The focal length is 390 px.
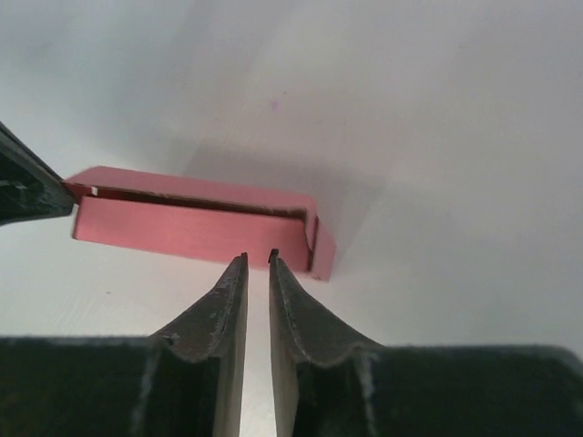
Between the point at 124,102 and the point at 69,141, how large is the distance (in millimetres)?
56

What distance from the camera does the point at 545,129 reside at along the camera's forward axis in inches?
9.74

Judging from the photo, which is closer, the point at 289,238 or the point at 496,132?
the point at 289,238

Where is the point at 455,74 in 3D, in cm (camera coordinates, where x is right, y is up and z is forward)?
(10.6, 9.5, 26.4)

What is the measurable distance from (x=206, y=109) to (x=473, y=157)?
7.31 inches

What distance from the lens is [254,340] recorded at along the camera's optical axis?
25.0 centimetres

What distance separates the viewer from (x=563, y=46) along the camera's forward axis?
0.26 m

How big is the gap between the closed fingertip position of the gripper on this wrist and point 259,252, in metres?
0.005

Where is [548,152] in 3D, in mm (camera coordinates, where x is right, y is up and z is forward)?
(153, 39, 244)

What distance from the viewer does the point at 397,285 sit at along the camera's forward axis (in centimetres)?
24.3

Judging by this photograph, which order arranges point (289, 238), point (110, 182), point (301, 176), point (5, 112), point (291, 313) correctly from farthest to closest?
point (5, 112) > point (301, 176) > point (110, 182) > point (289, 238) > point (291, 313)

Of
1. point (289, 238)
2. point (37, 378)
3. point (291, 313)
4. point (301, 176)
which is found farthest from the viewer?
point (301, 176)

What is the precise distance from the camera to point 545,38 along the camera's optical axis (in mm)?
259

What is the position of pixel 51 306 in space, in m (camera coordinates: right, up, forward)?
(-0.180, -0.066, 0.279)

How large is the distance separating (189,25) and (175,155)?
11.1 cm

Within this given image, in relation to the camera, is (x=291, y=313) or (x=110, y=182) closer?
(x=291, y=313)

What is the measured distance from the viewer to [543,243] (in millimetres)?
234

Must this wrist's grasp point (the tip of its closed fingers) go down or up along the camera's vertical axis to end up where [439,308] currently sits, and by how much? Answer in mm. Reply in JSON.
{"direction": "down", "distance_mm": 35}

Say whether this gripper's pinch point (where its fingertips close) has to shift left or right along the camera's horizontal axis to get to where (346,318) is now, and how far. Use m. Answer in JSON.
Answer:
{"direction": "right", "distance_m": 0.046}

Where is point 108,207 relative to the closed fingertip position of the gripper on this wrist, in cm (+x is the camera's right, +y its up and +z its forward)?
(-7.6, 2.2, 3.5)

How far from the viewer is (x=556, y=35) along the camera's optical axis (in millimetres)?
258

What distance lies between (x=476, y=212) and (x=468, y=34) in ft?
0.40

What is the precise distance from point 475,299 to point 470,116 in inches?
4.49

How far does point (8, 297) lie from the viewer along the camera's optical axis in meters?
0.29

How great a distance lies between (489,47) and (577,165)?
9.2 centimetres

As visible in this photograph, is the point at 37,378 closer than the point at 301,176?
Yes

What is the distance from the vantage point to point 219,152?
0.28 metres
